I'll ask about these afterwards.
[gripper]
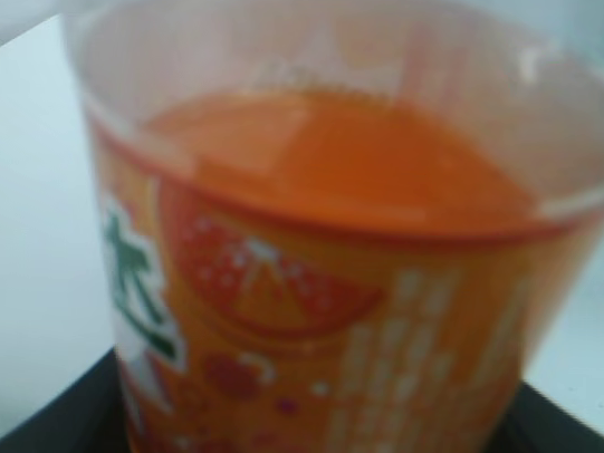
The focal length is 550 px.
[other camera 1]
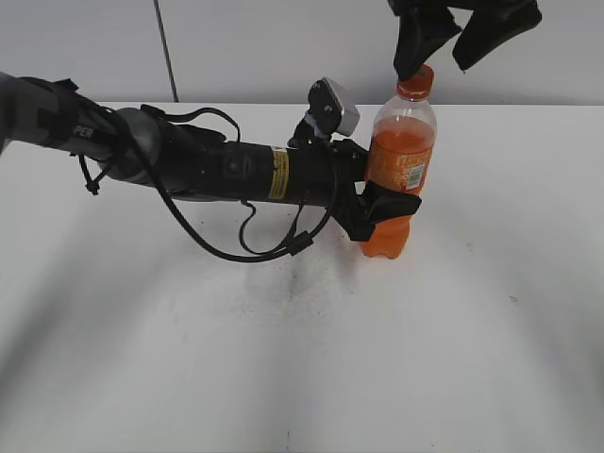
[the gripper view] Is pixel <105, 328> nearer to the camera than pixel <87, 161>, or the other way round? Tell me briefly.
Pixel <105, 328>, I think.
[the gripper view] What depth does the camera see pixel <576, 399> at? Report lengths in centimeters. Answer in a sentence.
It's 24.2 cm away.
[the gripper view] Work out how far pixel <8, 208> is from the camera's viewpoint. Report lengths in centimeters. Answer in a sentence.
Its depth is about 31.0 cm.
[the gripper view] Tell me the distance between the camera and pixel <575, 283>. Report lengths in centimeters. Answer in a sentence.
I'd estimate 28.2 cm.
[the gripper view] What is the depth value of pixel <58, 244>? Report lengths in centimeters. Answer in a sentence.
Pixel <58, 244> sits about 29.1 cm away.
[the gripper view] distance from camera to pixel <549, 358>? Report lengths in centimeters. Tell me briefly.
Somewhere near 25.7 cm.
